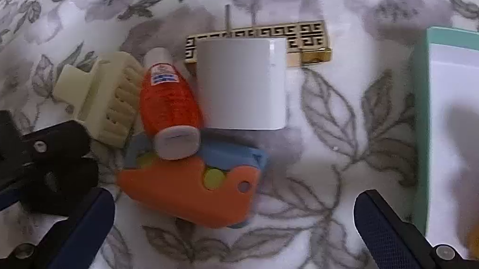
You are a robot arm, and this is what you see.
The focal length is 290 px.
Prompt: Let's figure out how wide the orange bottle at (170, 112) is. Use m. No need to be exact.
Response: Around 0.03 m

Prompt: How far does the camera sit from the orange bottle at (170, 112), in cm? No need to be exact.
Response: Around 13 cm

